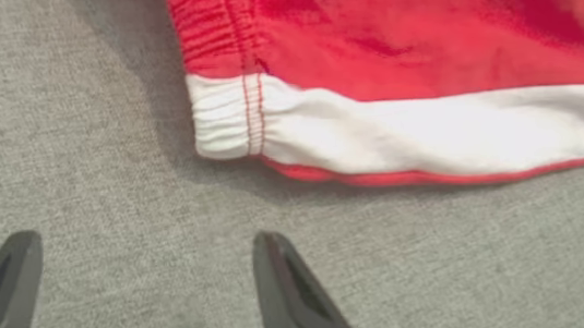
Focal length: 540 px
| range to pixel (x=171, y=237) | 0.136 m |
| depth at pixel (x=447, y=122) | 0.188 m |
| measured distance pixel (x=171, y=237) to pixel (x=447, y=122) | 0.098 m |
